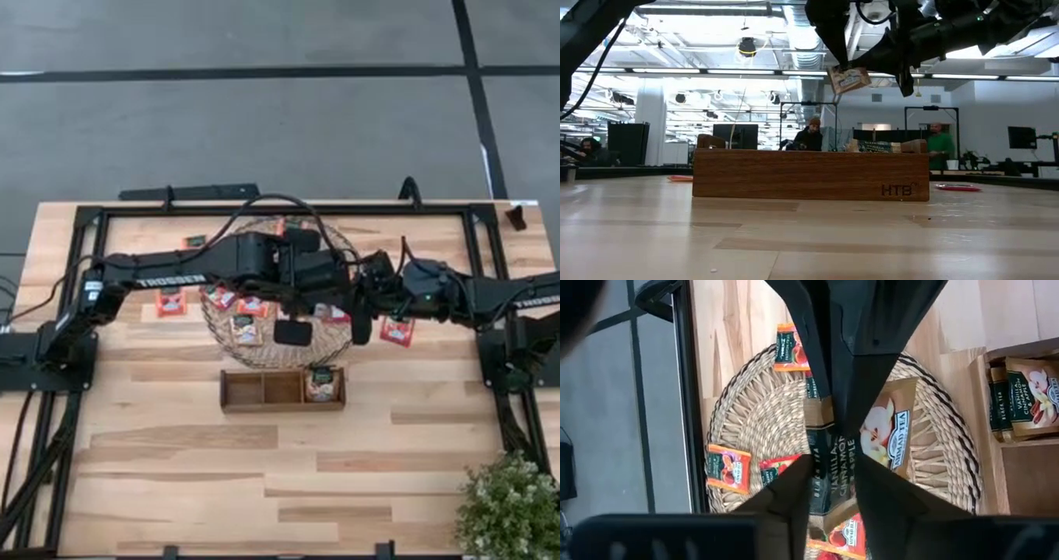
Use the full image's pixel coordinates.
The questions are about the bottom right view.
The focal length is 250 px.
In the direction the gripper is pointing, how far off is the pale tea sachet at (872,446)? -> 14 millimetres
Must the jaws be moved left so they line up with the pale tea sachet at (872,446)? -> nope
